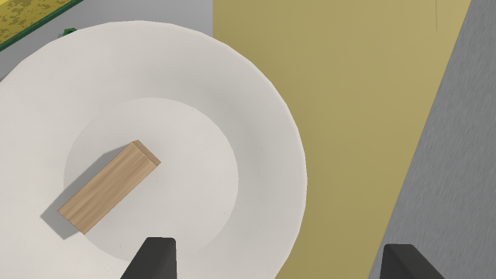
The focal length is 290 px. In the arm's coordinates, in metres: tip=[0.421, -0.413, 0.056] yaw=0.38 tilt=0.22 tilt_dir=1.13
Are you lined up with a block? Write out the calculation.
Block: at (109, 186)
Spot straight below the gripper: (237, 185)
Offset right in the image ~ -0.079 m
Offset up in the image ~ 0.005 m
Image right, in the arm's axes = (cos(yaw), sin(yaw)) = (cos(0.38), sin(0.38)) = (0.929, 0.371)
Image up, in the arm's axes = (-sin(yaw), cos(yaw)) = (-0.371, 0.929)
Move = offset right * image right + offset up * image up = -0.079 * (0.929, 0.371) + 0.005 * (-0.371, 0.929) = (-0.075, -0.025) m
Goal = tip + move = (0.421, -0.413) + (-0.075, -0.025) = (0.346, -0.438) m
Distance to move = sqrt((-0.075)**2 + (-0.025)**2) = 0.079 m
Lined up (within 0.02 m)? 0.079 >= 0.02, so no
